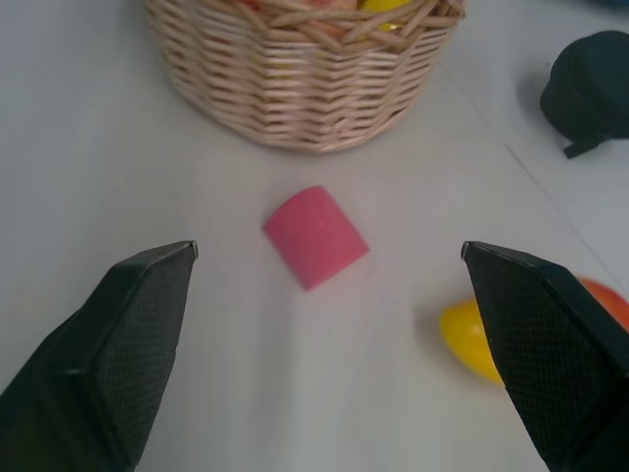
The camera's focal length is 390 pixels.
Work out how far the spot at pixel (232, 230) is from the camera's viewpoint.
A. 25 mm B. 233 mm C. 111 mm D. 53 mm
B. 233 mm
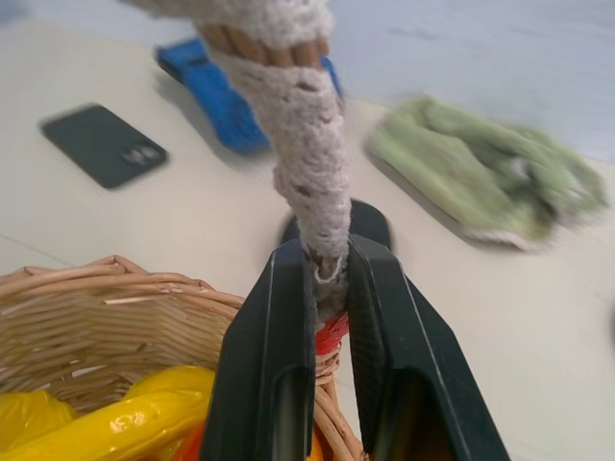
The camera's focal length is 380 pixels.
Work out how far the spot at pixel (264, 118) is from the camera's viewpoint.
A. 101 mm B. 161 mm C. 63 mm D. 259 mm
C. 63 mm
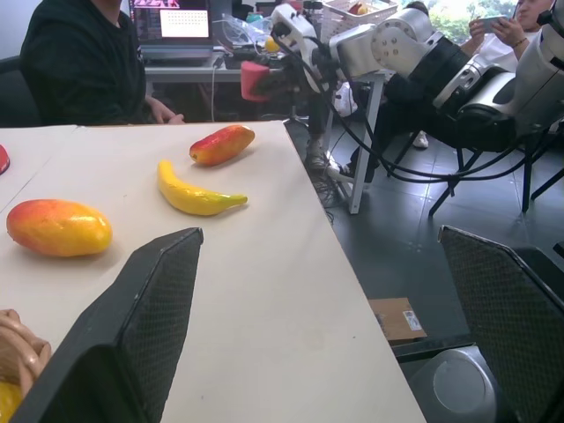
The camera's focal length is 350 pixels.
Work out how far the spot at pixel (22, 226) is from the camera's viewpoint.
A. 682 mm B. 175 mm C. 346 mm D. 89 mm
C. 346 mm
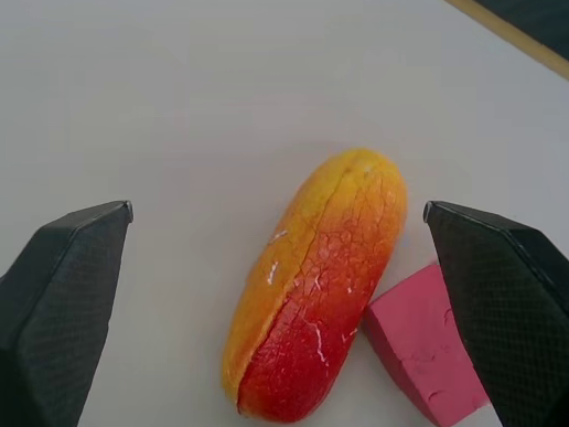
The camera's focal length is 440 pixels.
Work out how far the spot at pixel (500, 257) is from the camera's viewpoint.
A. 153 mm B. 76 mm C. 37 mm
B. 76 mm
